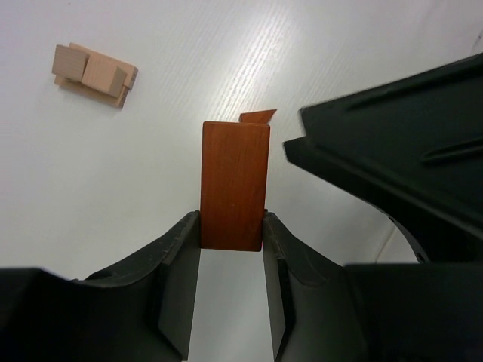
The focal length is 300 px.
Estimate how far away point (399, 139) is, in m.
0.086
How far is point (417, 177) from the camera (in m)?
0.085
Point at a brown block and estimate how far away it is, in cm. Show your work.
Pixel: (235, 147)
Edges: (231, 249), (236, 123)
Size in pixels = sqrt((236 - 231)**2 + (249 - 123)**2) = 126 px
Real size ~ 5.9 cm
Depth = focal length * real size / size in pixels = 300 * 5.9 / 126 = 14.0 cm
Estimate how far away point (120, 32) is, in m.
0.340
